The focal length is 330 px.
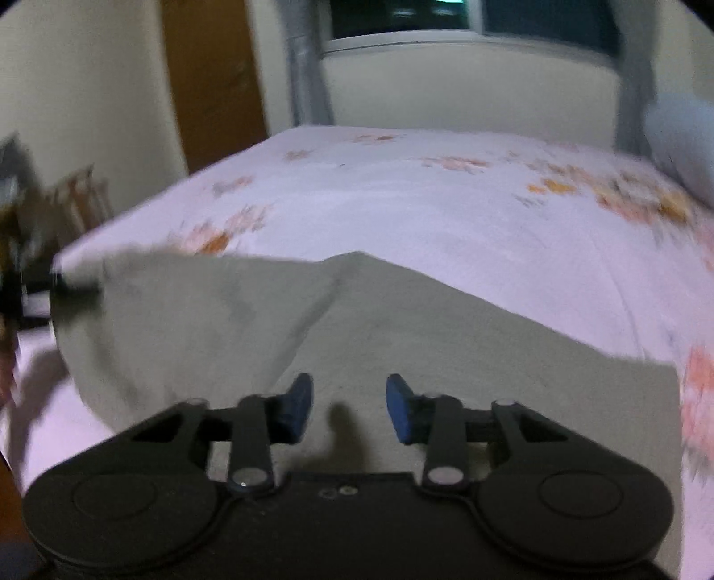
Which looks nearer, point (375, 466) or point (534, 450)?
point (534, 450)

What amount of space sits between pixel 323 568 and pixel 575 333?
251 millimetres

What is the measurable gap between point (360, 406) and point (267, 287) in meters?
0.154

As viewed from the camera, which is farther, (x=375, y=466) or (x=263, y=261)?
(x=263, y=261)

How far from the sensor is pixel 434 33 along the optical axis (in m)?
1.147

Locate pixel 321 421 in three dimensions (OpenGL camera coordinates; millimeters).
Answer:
(-16, -62, -170)

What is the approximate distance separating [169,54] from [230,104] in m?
0.735

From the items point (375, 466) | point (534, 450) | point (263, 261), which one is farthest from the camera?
point (263, 261)

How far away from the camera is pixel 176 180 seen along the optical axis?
84.71 inches

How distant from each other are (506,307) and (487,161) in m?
0.497

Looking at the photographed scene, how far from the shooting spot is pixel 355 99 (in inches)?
57.88

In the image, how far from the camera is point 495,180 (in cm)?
51.2

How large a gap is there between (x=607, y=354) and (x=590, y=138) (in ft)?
5.159

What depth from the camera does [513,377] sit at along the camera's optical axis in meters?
0.188

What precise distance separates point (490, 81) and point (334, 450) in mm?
1647

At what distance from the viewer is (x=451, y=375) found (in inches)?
7.70

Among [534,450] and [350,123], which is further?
[350,123]

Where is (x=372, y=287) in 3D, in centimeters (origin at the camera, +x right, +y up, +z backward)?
(1.7, 1.5, -26.9)

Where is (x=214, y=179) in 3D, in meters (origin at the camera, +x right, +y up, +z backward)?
(-0.338, 0.315, -0.731)

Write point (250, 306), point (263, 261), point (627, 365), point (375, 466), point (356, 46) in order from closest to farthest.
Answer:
point (375, 466) < point (627, 365) < point (250, 306) < point (263, 261) < point (356, 46)

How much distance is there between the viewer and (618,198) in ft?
1.419

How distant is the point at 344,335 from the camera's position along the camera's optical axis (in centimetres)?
23.1

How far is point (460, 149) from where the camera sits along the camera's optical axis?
2.353ft
